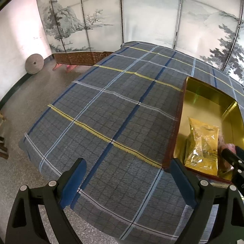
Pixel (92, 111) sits 25.6 cm from the camera.
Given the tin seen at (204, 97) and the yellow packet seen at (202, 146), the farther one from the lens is the tin.
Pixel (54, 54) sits 153.1 cm from the camera.
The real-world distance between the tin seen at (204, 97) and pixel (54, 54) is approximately 222.5 cm.
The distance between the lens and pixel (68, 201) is 6.1 cm.
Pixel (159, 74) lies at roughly 33.2 cm from the camera.
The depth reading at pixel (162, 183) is 16.3 cm.
